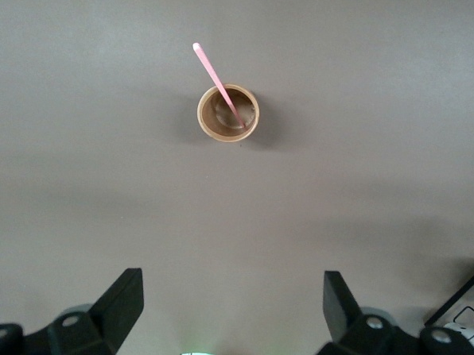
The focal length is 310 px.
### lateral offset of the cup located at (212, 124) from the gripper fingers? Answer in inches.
I'd say 2.1 in to the left.

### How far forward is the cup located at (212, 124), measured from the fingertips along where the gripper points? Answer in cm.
Close to 31.6 cm.

